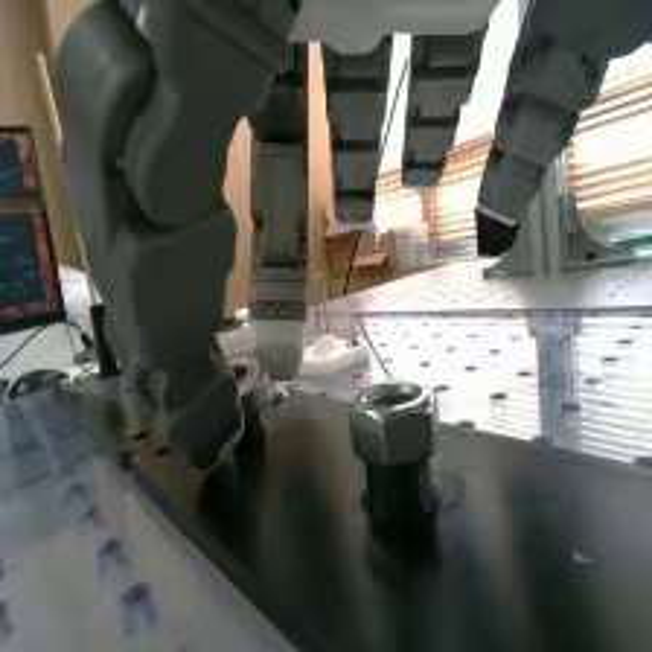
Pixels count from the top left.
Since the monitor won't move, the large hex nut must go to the left in the image to meet it.
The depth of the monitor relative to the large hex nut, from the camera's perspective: farther.
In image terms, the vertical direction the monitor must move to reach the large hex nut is down.
